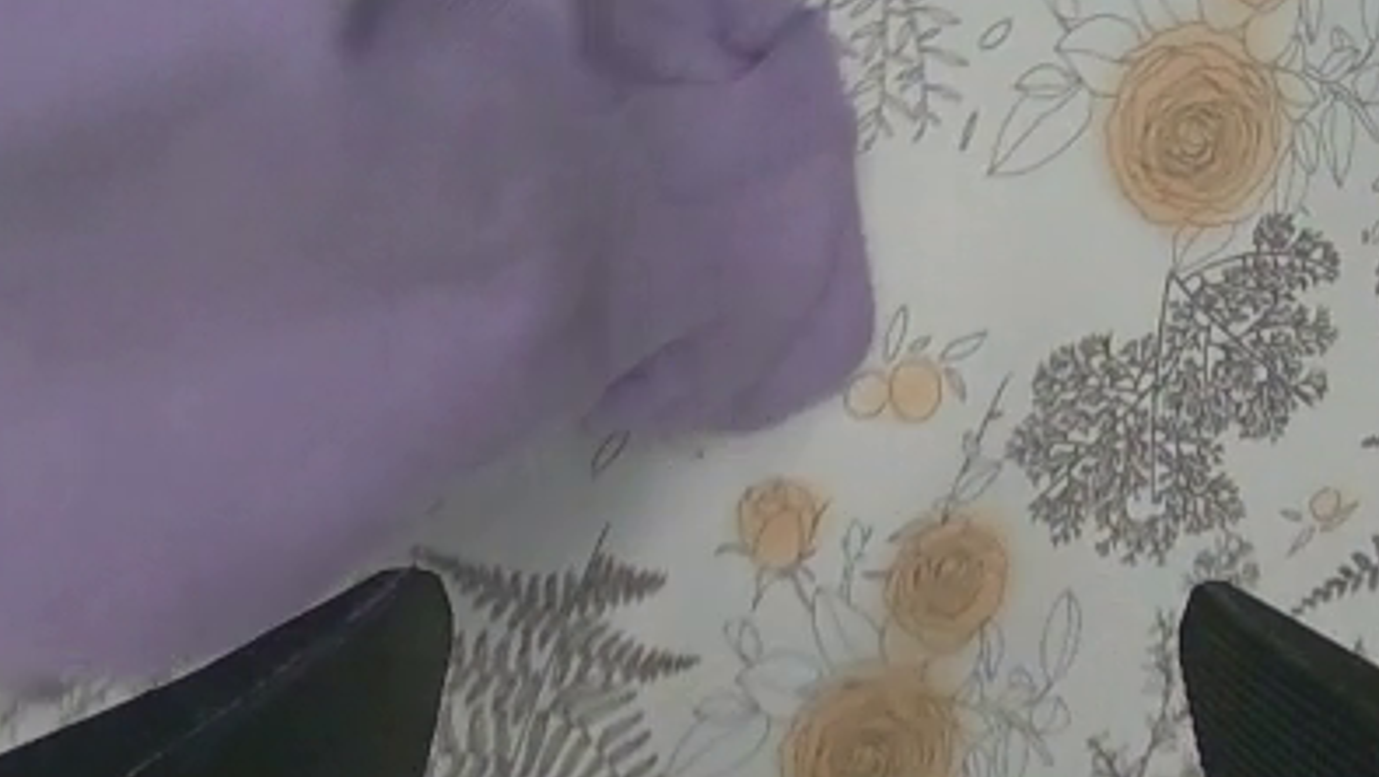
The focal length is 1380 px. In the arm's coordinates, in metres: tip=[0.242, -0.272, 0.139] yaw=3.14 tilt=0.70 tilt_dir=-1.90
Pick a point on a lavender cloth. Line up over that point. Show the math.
Lavender cloth: at (278, 78)
Spot straight below the gripper: (659, 417)
Error right in the picture ≈ -0.050 m
Error up in the picture ≈ 0.055 m
Picture right, in the arm's axes = (cos(yaw), sin(yaw)) = (cos(3.14), sin(3.14)) = (-1.000, 0.002)
Picture up, in the arm's axes = (-sin(yaw), cos(yaw)) = (-0.002, -1.000)
Move = error right · picture right + error up · picture up = -0.050 · (-1.000, 0.002) + 0.055 · (-0.002, -1.000) = (0.050, -0.055) m
Goal = tip + move = (0.242, -0.272) + (0.050, -0.055) = (0.292, -0.327) m
Length of the move = √(0.050² + (-0.055)²) = 0.074 m
Lined up to begin with (within 0.02 m)? 0.074 ≥ 0.02, so no
